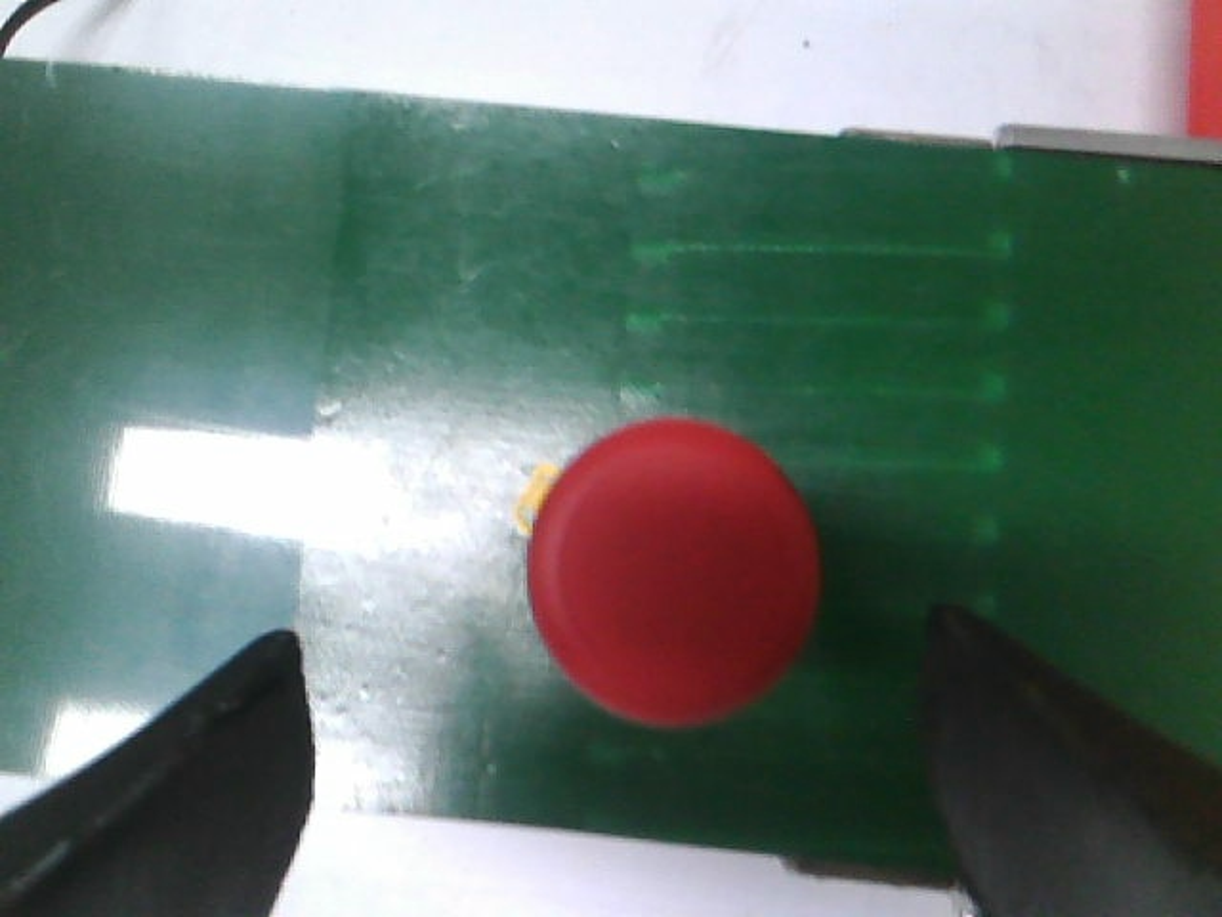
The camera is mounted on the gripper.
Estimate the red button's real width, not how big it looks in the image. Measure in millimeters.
43mm
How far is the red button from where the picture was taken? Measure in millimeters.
135mm
